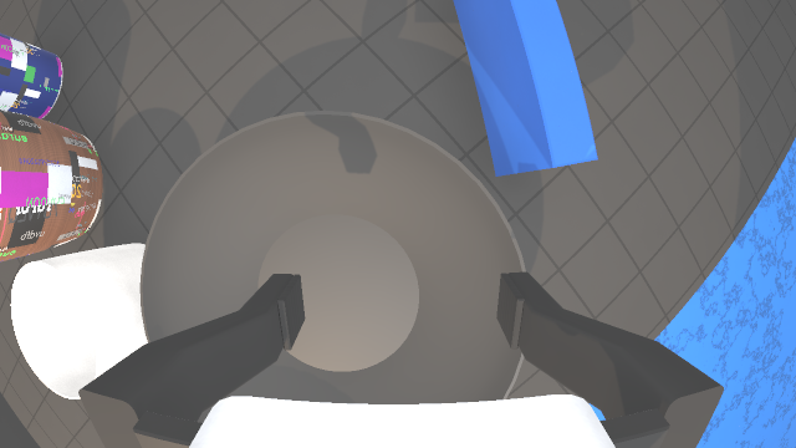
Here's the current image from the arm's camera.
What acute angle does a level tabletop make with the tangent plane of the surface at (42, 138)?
~88 deg.

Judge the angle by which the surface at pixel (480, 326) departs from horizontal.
~49 deg.

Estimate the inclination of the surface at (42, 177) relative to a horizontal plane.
~88 deg.

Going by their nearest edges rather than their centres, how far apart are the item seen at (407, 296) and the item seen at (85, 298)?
~0.6 cm.

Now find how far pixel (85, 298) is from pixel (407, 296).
~16.3 cm.

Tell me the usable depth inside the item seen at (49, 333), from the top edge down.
~7.7 cm.

